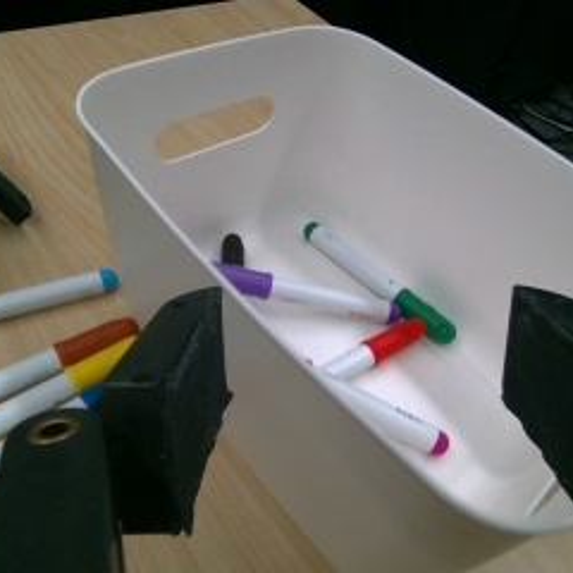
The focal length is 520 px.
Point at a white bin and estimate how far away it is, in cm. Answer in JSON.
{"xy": [380, 158], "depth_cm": 33.9}
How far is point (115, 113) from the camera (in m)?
0.25
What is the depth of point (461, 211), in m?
0.31
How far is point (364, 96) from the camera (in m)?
0.33
